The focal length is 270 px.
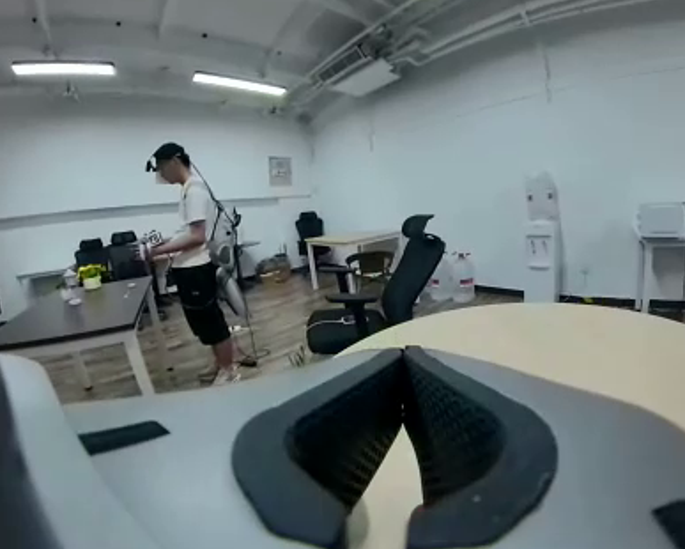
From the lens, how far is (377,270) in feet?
8.938

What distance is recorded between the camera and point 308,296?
11.883 feet

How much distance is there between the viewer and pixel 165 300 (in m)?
3.895

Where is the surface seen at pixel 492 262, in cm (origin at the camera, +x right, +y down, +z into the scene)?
(158.4, -7.6, 255.9)

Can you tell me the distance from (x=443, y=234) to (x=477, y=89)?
1725mm

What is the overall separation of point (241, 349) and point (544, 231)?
9.287 feet

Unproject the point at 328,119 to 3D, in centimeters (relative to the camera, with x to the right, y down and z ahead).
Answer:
(-34.6, -265.5, 421.4)

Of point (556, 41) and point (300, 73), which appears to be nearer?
point (556, 41)

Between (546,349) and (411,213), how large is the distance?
116.71 inches

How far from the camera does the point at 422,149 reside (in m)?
2.913

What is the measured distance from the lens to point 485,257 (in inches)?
102.82

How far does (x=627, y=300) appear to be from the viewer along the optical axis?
1558 millimetres

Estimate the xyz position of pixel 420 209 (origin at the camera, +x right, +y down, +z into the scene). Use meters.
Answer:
(0.957, -0.792, 3.155)

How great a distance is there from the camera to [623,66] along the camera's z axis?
38.66 inches

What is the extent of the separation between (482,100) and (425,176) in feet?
3.691

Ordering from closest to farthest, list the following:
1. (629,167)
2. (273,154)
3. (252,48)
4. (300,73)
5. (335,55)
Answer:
(629,167) → (335,55) → (252,48) → (300,73) → (273,154)

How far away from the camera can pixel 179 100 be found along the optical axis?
11.241 ft

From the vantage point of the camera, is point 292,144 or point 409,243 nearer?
point 409,243

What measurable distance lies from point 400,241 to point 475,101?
1.963 m

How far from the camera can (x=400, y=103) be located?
9.771 ft

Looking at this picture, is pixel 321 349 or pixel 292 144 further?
pixel 292 144

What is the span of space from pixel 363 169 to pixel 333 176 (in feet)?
2.556

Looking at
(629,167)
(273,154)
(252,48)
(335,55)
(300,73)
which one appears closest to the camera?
(629,167)
